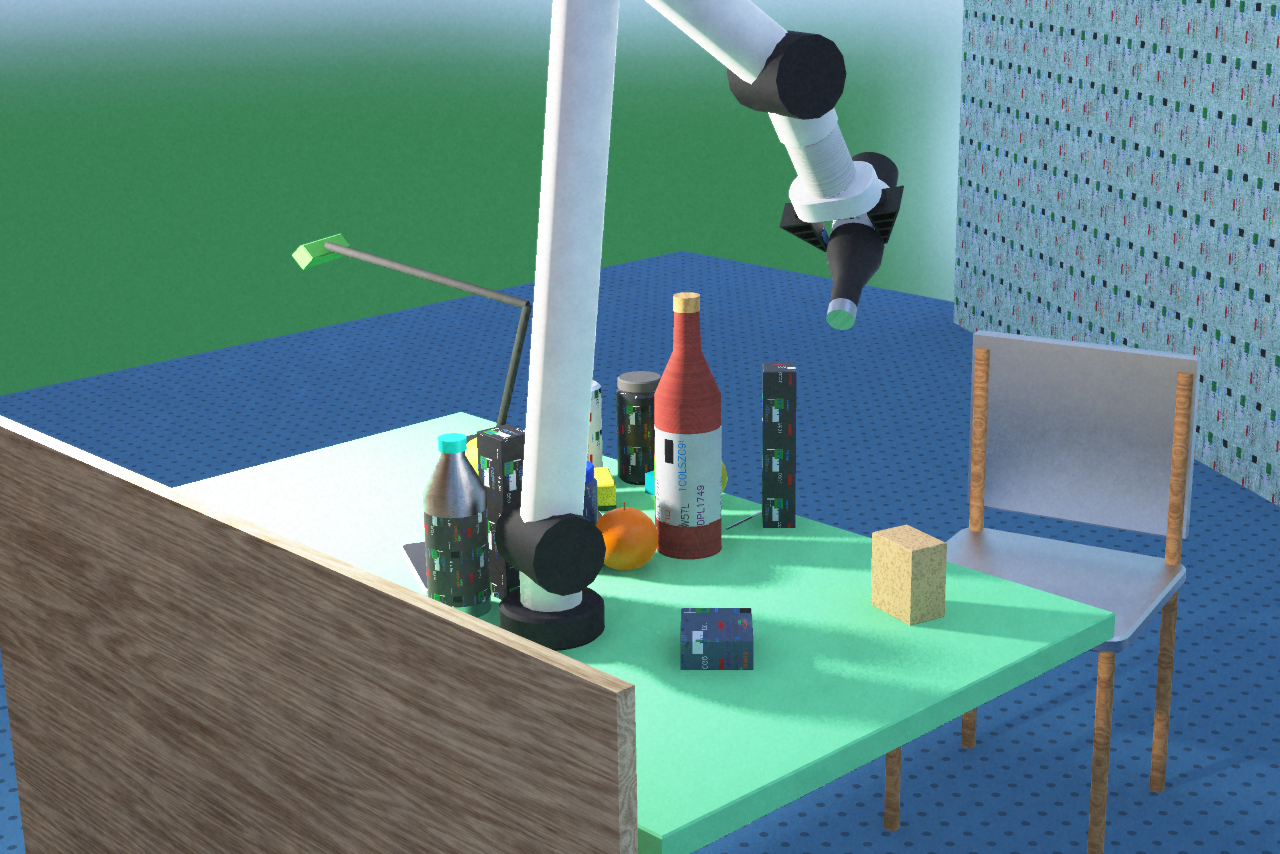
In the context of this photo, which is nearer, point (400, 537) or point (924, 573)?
point (924, 573)

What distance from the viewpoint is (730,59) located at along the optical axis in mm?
1854

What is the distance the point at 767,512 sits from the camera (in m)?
2.26

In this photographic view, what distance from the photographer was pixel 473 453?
235.8cm

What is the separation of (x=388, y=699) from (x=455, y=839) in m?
0.14

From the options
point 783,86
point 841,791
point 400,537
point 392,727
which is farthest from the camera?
point 841,791

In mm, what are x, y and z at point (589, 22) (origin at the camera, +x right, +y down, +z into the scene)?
(-48, -382, 1790)

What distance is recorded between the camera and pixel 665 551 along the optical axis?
2.18m

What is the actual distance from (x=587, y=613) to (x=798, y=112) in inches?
21.48

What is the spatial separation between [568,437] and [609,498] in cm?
44.9

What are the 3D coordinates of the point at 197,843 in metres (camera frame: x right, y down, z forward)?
(-0.480, 0.452, 2.055)

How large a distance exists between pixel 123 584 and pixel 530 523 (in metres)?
0.48

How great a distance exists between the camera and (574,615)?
1.92 metres

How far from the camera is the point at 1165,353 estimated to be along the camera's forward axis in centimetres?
337.7

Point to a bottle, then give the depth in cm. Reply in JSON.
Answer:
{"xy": [457, 531], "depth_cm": 197.8}

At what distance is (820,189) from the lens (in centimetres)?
195.9

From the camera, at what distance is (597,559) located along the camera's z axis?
192.5 cm

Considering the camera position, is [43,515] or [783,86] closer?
[783,86]
